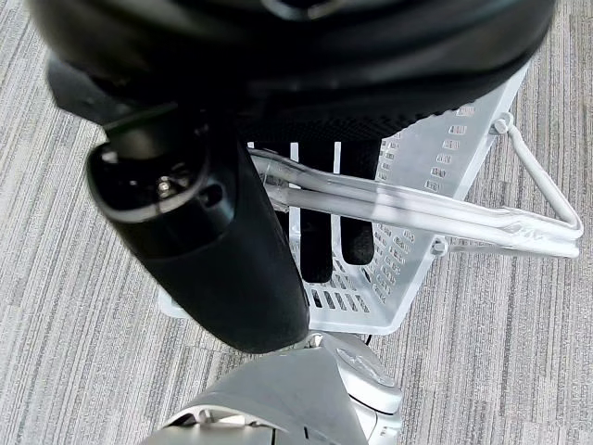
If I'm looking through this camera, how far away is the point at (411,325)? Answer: Approximately 60.7 cm.
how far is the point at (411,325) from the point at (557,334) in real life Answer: It comes to 31.7 cm.
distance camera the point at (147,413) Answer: I'd estimate 58.4 cm.
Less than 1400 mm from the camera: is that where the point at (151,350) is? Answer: Yes
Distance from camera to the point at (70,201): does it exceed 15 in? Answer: Yes
